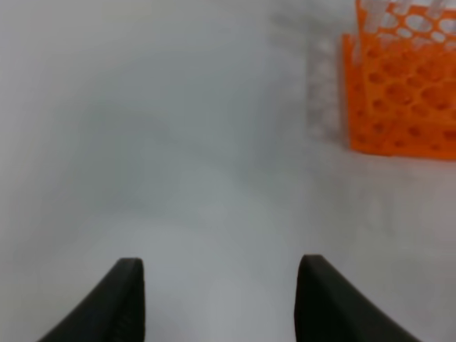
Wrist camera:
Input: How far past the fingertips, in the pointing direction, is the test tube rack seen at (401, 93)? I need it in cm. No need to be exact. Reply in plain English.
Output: In the pointing direction, the distance still to close between the jaws and the test tube rack seen at (401, 93) is 33 centimetres.
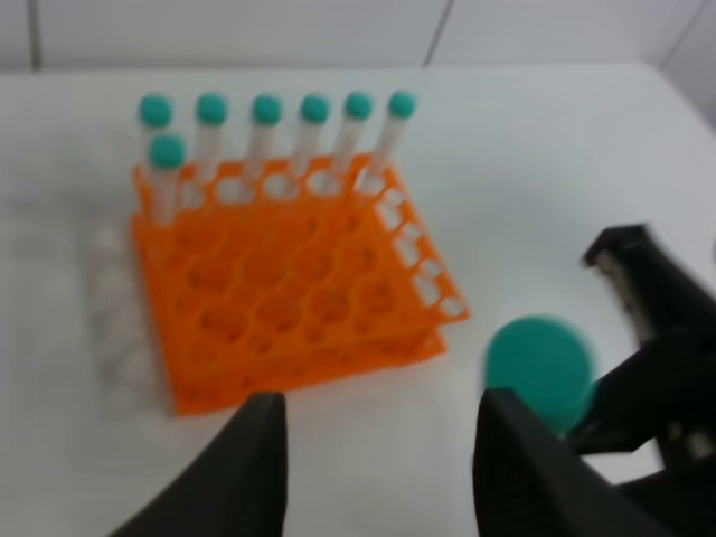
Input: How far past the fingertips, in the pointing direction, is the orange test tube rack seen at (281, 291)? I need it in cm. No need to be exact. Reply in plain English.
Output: In the pointing direction, the distance still to close between the jaws and the orange test tube rack seen at (281, 291) is 30 centimetres.
